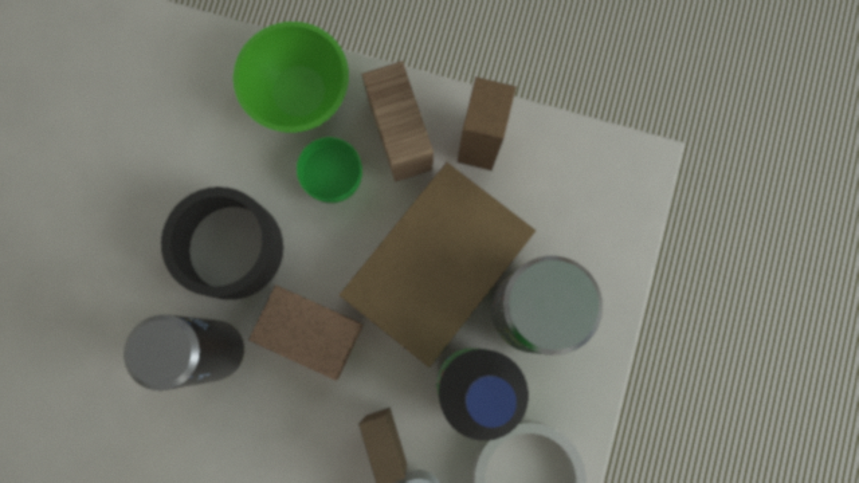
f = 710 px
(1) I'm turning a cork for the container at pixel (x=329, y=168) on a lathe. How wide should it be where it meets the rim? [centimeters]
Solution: 5.5 cm
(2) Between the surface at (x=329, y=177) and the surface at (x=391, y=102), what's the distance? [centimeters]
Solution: 9.7 cm
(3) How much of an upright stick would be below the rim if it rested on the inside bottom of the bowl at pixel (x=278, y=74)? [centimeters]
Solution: 3.7 cm
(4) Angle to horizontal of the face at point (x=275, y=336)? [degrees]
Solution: 0°
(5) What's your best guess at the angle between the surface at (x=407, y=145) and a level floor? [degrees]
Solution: 0°
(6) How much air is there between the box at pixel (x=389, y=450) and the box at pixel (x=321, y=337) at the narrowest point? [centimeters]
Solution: 3.9 cm
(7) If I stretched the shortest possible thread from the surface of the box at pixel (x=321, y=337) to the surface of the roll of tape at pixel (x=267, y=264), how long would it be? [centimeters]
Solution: 1.0 cm
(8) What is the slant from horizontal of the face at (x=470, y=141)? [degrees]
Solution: 90°
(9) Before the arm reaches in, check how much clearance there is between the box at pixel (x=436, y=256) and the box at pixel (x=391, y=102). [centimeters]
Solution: 1.0 cm
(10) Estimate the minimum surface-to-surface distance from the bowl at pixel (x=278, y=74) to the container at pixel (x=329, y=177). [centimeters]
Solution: 1.1 cm
